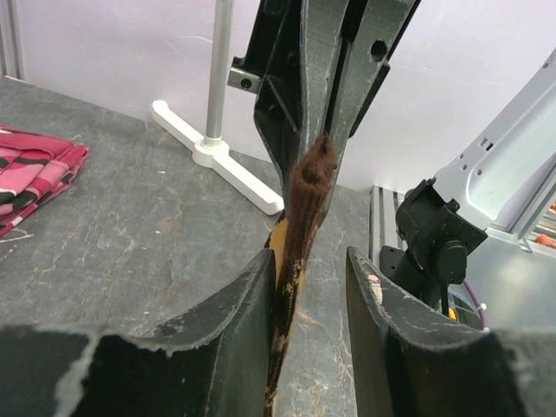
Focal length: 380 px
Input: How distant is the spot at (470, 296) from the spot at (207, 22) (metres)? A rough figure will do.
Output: 0.60 metres
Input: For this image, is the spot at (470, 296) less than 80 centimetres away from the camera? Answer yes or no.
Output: yes
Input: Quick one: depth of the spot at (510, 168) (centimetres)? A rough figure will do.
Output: 33 centimetres
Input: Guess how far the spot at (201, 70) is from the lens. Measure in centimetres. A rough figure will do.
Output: 69 centimetres
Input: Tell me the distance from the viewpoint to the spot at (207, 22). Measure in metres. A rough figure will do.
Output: 0.65 metres
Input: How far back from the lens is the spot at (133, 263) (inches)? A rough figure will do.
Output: 16 inches
